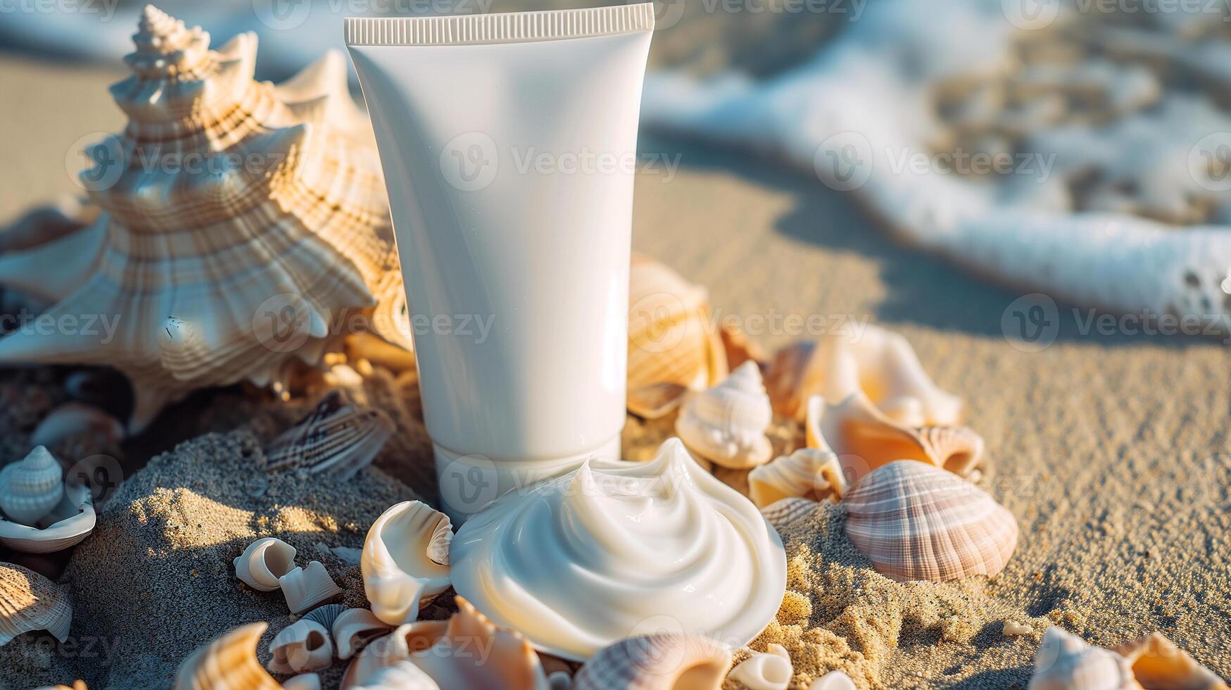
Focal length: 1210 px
Of the point at x=982, y=377 and the tiny white shell near x=405, y=560, the more distant from the viewpoint is the point at x=982, y=377.
Of the point at x=179, y=262 and the swirl of white cream, the more distant from the viewpoint is the point at x=179, y=262.
Of the point at x=1049, y=481 and the striped scallop shell near x=928, y=524, the more distant from the viewpoint is the point at x=1049, y=481.
The point at x=512, y=586 lies at roughly 8.5 in from the camera.
Measured point to point, the swirl of white cream near x=622, y=557 and the striped scallop shell near x=928, y=524 are 2.5 in apart.
